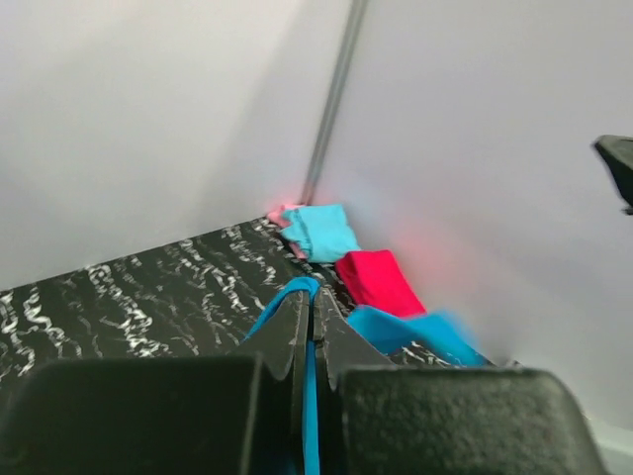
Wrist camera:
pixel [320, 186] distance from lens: 121 centimeters
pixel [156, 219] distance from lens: 89 centimeters
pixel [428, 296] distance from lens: 104 centimeters
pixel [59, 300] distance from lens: 74 centimeters
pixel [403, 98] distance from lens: 94 centimeters
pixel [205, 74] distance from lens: 77 centimeters
